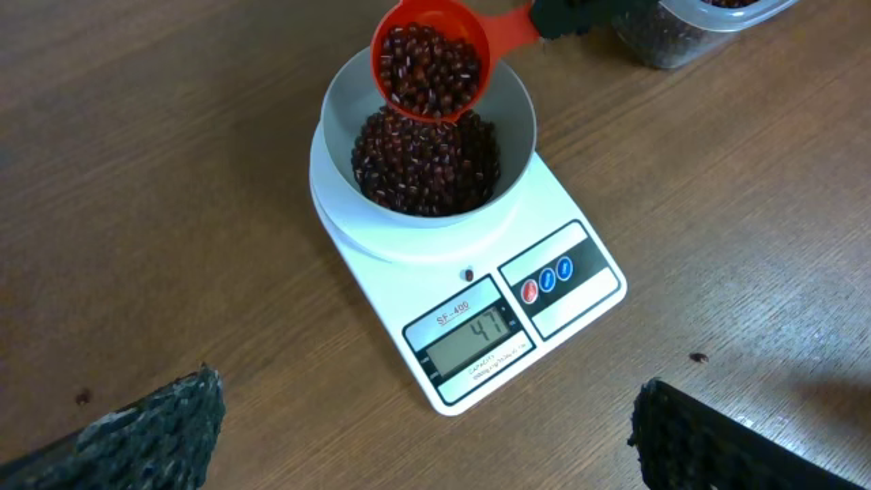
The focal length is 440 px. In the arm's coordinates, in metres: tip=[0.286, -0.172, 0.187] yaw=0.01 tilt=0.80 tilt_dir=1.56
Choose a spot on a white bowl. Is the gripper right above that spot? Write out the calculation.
White bowl: at (512, 123)
Spot straight below the gripper: (423, 403)
Offset right in the image ≈ 0.050 m
Offset up in the image ≈ 0.161 m
Image right, in the arm's axes = (cos(yaw), sin(yaw)) = (cos(0.01), sin(0.01)) = (1.000, 0.010)
Image up, in the arm's axes = (-sin(yaw), cos(yaw)) = (-0.010, 1.000)
Move = offset right × image right + offset up × image up = 0.050 × (1.000, 0.010) + 0.161 × (-0.010, 1.000) = (0.048, 0.162) m
Target = tip + move = (0.286, -0.172) + (0.048, 0.162) = (0.334, -0.010) m
Length of the move = √(0.048² + 0.162²) = 0.169 m
Lined up (within 0.02 m)? 0.169 ≥ 0.02, so no
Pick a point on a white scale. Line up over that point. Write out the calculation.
White scale: at (573, 294)
Spot straight below the gripper: (423, 403)
Offset right in the image ≈ 0.097 m
Offset up in the image ≈ 0.068 m
Image right, in the arm's axes = (cos(yaw), sin(yaw)) = (cos(0.01), sin(0.01)) = (1.000, 0.010)
Image up, in the arm's axes = (-sin(yaw), cos(yaw)) = (-0.010, 1.000)
Move = offset right × image right + offset up × image up = 0.097 × (1.000, 0.010) + 0.068 × (-0.010, 1.000) = (0.096, 0.069) m
Target = tip + move = (0.286, -0.172) + (0.096, 0.069) = (0.382, -0.103) m
Length of the move = √(0.096² + 0.069²) = 0.118 m
Lined up to begin with (within 0.02 m)? 0.118 ≥ 0.02, so no
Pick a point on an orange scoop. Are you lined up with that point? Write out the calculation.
Orange scoop: at (429, 61)
Spot straight below the gripper: (423, 403)
Offset right in the image ≈ -0.002 m
Offset up in the image ≈ 0.159 m
Image right, in the arm's axes = (cos(yaw), sin(yaw)) = (cos(0.01), sin(0.01)) = (1.000, 0.010)
Image up, in the arm's axes = (-sin(yaw), cos(yaw)) = (-0.010, 1.000)
Move = offset right × image right + offset up × image up = -0.002 × (1.000, 0.010) + 0.159 × (-0.010, 1.000) = (-0.004, 0.159) m
Target = tip + move = (0.286, -0.172) + (-0.004, 0.159) = (0.282, -0.013) m
Length of the move = √((-0.004)² + 0.159²) = 0.159 m
Lined up (within 0.02 m)? 0.159 ≥ 0.02, so no
